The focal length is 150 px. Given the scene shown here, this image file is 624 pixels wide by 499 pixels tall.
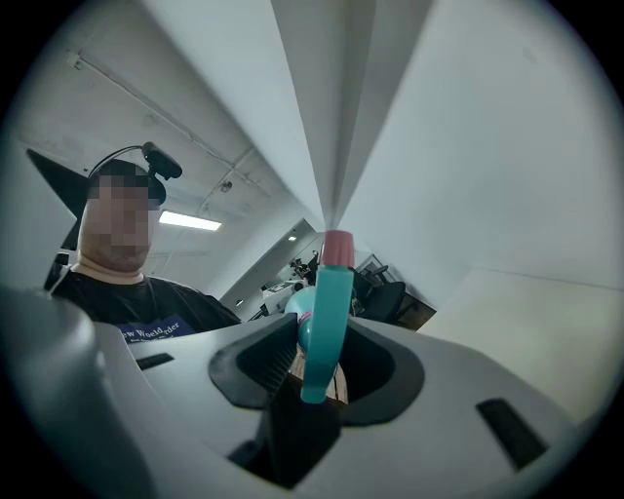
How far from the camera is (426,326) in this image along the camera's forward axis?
387 mm

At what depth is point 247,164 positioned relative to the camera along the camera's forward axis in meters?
2.145

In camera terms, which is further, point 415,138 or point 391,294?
point 391,294

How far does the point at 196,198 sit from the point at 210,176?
1.499ft

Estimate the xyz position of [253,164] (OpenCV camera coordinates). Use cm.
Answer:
(-110.7, -139.4, 225.7)

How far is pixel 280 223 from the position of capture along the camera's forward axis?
356.2 cm

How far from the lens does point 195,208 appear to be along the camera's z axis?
217.3 cm

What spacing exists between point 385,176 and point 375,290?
52.64 inches

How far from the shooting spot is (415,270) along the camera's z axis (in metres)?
0.913

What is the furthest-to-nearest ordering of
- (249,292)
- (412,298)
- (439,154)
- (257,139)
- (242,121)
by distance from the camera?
(249,292) → (412,298) → (257,139) → (242,121) → (439,154)

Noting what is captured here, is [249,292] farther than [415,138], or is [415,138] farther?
[249,292]

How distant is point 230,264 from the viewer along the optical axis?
12.420 feet

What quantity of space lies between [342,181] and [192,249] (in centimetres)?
404.5

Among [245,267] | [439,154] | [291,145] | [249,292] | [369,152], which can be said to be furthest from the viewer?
[249,292]

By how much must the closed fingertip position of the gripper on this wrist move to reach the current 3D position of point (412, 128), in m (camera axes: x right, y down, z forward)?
(0.234, -0.329, 0.150)

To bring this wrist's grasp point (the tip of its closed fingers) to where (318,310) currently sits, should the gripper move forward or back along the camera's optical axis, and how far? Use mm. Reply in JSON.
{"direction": "back", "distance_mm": 33}

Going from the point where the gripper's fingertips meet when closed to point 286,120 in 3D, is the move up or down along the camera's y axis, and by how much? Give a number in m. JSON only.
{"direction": "up", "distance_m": 0.458}

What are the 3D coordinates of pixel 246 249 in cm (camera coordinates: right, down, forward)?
(-192.2, 16.1, 372.0)

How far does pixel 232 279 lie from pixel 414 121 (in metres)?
4.646

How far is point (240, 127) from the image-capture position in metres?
1.281

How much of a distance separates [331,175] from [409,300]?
159.3cm

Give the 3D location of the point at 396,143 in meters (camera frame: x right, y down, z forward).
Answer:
(0.224, -0.285, 0.339)

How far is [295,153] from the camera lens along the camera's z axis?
2.029ft

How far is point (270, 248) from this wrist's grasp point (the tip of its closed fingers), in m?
3.719

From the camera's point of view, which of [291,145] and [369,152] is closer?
[369,152]

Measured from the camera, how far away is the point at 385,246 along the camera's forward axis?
3.702 ft

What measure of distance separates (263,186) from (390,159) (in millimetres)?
3100
